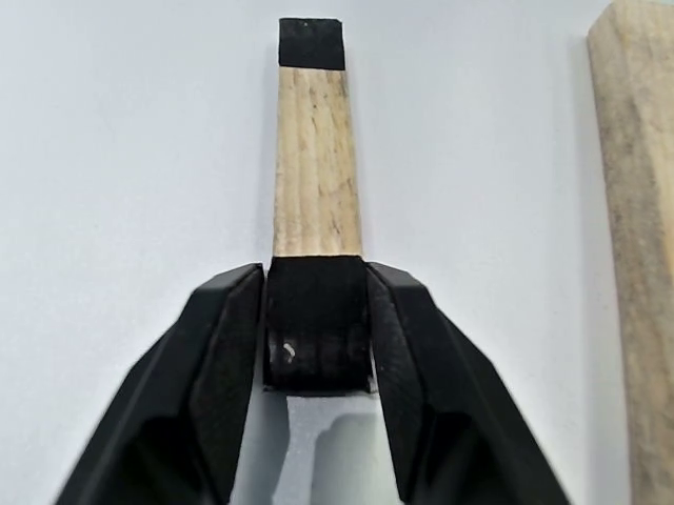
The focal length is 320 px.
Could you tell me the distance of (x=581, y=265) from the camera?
114 millimetres

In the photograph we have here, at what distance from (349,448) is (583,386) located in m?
0.076

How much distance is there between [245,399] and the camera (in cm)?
7.7

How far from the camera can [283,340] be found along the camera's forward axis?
8.6 centimetres

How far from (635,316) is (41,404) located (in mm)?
184

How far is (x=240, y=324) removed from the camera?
2.97 inches

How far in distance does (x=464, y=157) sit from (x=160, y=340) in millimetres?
121

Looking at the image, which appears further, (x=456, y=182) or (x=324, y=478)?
(x=456, y=182)

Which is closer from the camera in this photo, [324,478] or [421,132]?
[324,478]

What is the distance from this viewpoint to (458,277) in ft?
0.361

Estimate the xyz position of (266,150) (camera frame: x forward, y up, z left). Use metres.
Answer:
(0.122, 0.045, 0.027)

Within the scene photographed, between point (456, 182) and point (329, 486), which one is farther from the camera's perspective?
point (456, 182)

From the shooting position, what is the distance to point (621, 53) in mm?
130

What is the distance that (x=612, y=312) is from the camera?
0.109m

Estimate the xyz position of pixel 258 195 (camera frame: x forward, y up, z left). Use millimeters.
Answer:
(117, 27, 29)

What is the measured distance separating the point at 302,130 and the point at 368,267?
5.5cm

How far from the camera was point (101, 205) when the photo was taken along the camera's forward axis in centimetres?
11.1

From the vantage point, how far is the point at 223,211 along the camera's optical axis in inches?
4.50

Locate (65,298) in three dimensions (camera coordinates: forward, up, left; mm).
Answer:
(101, -10, 86)

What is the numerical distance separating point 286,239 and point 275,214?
0.033ft
